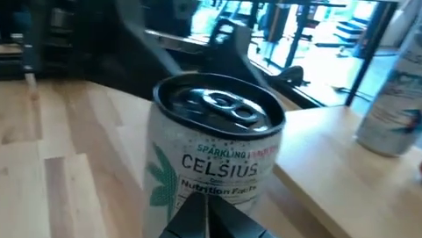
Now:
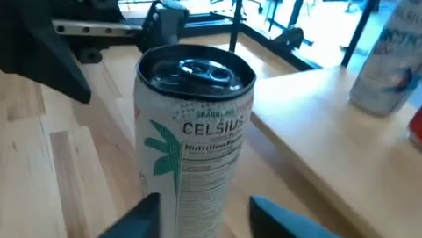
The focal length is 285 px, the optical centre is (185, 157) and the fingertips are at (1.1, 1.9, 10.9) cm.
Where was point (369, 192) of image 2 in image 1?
[384, 237]
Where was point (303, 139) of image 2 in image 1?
[312, 178]
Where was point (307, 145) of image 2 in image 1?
[318, 185]
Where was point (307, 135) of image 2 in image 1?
[316, 174]
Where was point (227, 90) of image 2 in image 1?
[249, 131]
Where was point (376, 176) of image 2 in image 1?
[391, 220]
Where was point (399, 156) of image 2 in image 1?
[412, 200]
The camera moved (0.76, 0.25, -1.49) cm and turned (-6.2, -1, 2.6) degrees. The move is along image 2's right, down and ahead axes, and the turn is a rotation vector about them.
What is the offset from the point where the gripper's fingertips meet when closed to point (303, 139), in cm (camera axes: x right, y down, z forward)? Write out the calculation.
Same point in image 1: (312, 178)
Lens distortion: small
Corrected for the turn = (312, 178) rotated by (6.2, 1, -2.6) degrees = (318, 141)
Shift in x = 318 - 303 = 15 px
Pixels from centre = 318 - 185 = 133 px
Depth = (focal length × move right - pixels from centre × move ahead) / shift = (285 × 0.76 - 133 × (-1.49)) / 15 = (216.6 - (-198.17)) / 15 = 414.77 / 15 = 27.7 cm
Right of the camera = (x - centre x) × depth / focal length = (303 - 185) × 27.7 / 285 = 11.5 cm
Down from the camera = (y - centre y) × depth / focal length = (139 - 157) × 27.7 / 285 = -1.7 cm
Offset = (right, down, depth) - fingertips = (11.5, -1.7, 27.7) - (1.1, 1.9, 10.9) = (10.4, -3.6, 16.8) cm
Between the fingers? no
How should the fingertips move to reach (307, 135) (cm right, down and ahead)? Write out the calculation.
Same point in image 1: (316, 174)
Lens distortion: small
Corrected for the turn = (316, 174) rotated by (6.2, 1, -2.6) degrees = (322, 137)
Shift in x = 322 - 307 = 15 px
Pixels from centre = 322 - 185 = 137 px
Depth = (focal length × move right - pixels from centre × move ahead) / shift = (285 × 0.76 - 137 × (-1.49)) / 15 = (216.6 - (-204.13)) / 15 = 420.73 / 15 = 28.0 cm
Right of the camera = (x - centre x) × depth / focal length = (307 - 185) × 28.0 / 285 = 12.0 cm
Down from the camera = (y - centre y) × depth / focal length = (135 - 157) × 28.0 / 285 = -2.2 cm
Offset = (right, down, depth) - fingertips = (12.0, -2.2, 28.0) - (1.1, 1.9, 10.9) = (10.9, -4.1, 17.1) cm
Between the fingers? no
